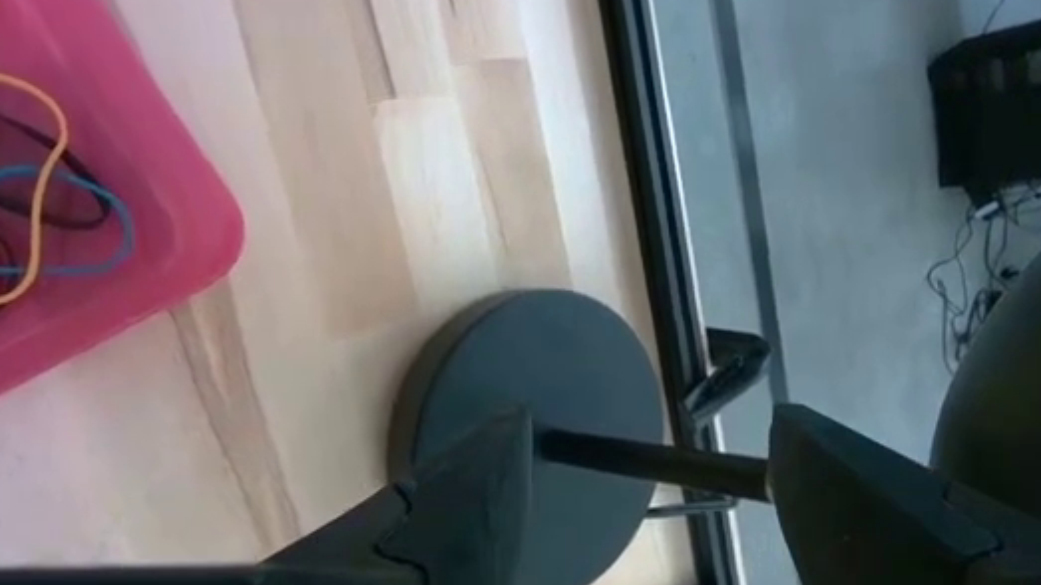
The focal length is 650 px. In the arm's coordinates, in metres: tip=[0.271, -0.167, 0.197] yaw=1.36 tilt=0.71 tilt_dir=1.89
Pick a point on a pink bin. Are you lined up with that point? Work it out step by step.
Pink bin: pixel (50, 40)
Where the gripper would land if lowered straight down: (339, 358)
Error right in the image: about -0.094 m
Error up in the image: about 0.112 m
Image right, in the arm's axes = (cos(yaw), sin(yaw)) = (cos(1.36), sin(1.36)) = (0.209, 0.978)
Image up, in the arm's axes = (-sin(yaw), cos(yaw)) = (-0.978, 0.209)
Move = error right * image right + error up * image up = -0.094 * (0.209, 0.978) + 0.112 * (-0.978, 0.209) = (-0.129, -0.069) m
New position = tip + move = (0.271, -0.167) + (-0.129, -0.069) = (0.142, -0.236) m
Length of the move = sqrt((-0.129)^2 + (-0.069)^2) = 0.146 m
Lined up (within 0.02 m)? 0.146 >= 0.02, so no
